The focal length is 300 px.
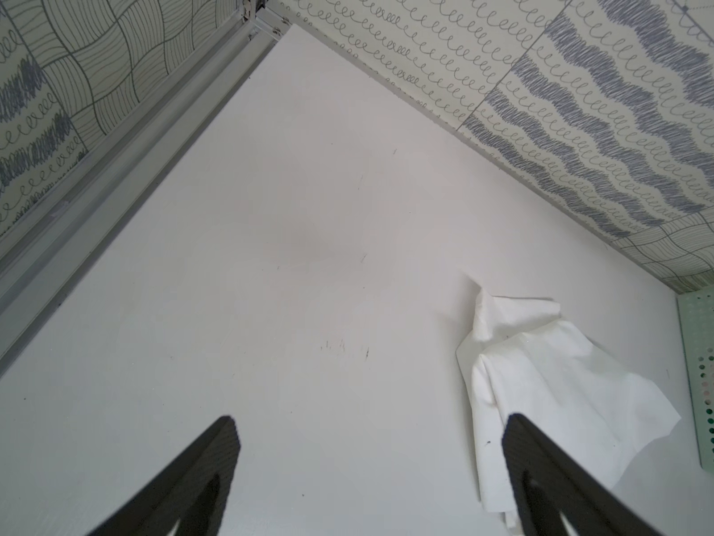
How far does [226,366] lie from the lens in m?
0.296

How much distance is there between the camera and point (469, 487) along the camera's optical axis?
1.105ft

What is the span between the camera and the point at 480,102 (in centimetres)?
48.1

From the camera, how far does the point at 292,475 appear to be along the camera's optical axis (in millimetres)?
287

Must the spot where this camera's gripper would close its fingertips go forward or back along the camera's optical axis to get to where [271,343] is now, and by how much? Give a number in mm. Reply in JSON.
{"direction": "forward", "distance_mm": 218}

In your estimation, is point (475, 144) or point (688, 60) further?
point (475, 144)

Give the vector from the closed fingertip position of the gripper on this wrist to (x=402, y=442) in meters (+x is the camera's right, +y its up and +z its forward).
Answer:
(0.045, -0.129, 0.232)

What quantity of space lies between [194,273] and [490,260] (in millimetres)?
392

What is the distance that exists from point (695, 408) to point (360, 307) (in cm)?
63.7

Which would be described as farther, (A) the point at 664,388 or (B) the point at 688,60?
(A) the point at 664,388

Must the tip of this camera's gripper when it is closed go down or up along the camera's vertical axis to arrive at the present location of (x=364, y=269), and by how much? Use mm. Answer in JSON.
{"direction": "up", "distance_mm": 47}

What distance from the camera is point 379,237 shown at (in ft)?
1.298

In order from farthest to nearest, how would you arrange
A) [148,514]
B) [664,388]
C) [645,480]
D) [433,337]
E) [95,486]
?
[664,388], [645,480], [433,337], [95,486], [148,514]

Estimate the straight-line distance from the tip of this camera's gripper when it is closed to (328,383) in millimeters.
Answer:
237

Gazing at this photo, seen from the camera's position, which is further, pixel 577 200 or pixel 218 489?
pixel 577 200

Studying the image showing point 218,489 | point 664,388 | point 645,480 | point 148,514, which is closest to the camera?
point 148,514

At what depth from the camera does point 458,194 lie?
0.469 metres

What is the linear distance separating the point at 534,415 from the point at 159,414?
417 mm

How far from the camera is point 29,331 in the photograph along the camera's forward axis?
26.1cm

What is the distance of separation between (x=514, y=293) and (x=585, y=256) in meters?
0.208

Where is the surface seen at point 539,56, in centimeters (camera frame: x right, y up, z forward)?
(25.5, 27.6, 39.9)

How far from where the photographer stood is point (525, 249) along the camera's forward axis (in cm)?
48.2

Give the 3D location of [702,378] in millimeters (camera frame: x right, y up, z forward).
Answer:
(622, -186, 512)

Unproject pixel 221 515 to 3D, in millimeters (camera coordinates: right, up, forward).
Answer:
(-38, -66, 89)

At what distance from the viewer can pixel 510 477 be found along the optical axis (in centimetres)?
9.3

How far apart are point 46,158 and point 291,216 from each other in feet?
0.778

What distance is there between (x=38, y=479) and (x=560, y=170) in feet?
2.417
